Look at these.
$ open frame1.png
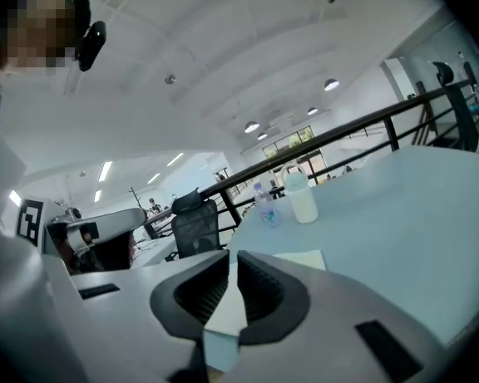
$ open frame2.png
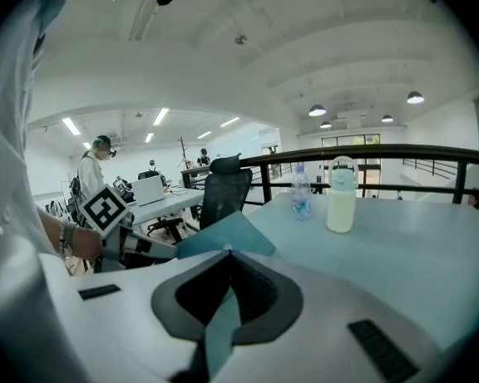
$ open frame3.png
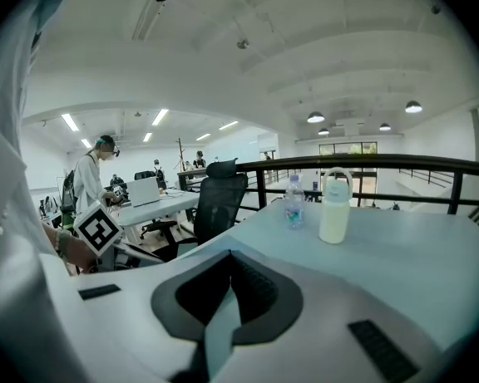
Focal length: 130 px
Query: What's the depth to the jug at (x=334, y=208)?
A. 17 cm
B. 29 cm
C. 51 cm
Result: B
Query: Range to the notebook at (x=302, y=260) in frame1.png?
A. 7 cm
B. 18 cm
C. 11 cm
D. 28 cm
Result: D
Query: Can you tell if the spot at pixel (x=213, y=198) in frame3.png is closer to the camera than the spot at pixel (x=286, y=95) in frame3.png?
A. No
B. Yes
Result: B
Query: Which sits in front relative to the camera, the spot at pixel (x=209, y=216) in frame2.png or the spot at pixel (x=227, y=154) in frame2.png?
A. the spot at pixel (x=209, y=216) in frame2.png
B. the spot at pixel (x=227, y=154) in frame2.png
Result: A
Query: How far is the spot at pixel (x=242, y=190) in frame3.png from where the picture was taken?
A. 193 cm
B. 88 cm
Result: B
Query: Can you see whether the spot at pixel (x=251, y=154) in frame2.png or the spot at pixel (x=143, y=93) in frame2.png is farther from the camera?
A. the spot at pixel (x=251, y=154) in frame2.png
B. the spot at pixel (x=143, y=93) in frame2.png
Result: A
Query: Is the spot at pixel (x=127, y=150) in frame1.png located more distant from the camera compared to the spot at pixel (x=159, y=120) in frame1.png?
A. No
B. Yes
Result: A
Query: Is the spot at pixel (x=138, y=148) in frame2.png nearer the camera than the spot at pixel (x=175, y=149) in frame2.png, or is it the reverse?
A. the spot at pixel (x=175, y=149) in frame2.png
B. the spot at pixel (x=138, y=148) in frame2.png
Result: B
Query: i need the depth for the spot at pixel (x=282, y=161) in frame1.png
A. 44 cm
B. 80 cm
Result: B
